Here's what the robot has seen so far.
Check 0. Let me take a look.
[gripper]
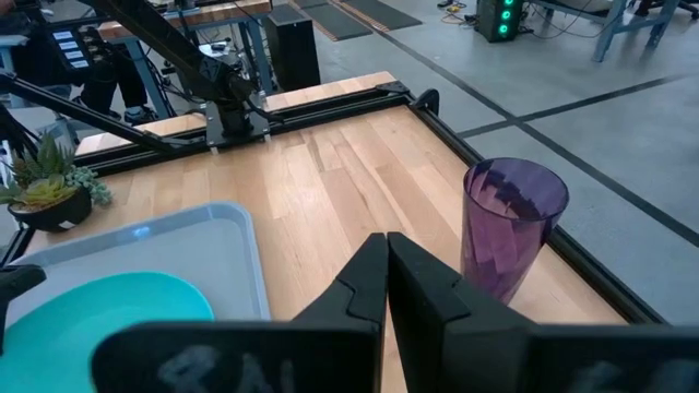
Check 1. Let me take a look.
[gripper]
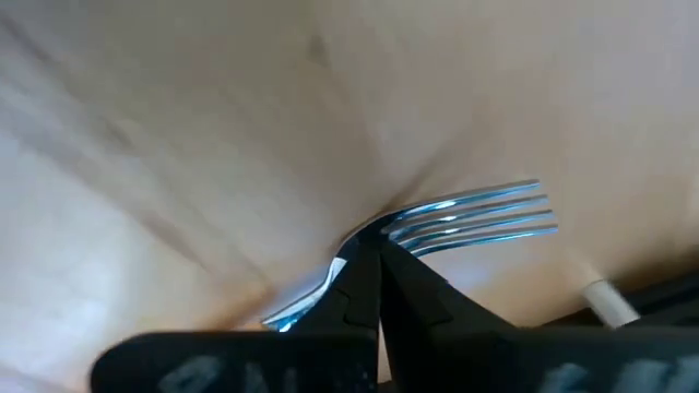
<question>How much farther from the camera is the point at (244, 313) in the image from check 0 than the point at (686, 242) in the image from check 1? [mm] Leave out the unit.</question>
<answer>271</answer>
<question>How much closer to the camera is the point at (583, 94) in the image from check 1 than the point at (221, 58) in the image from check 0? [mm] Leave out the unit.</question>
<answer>554</answer>
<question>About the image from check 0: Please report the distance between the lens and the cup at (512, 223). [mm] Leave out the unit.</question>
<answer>301</answer>
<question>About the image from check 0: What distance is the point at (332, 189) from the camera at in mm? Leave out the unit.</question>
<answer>598</answer>
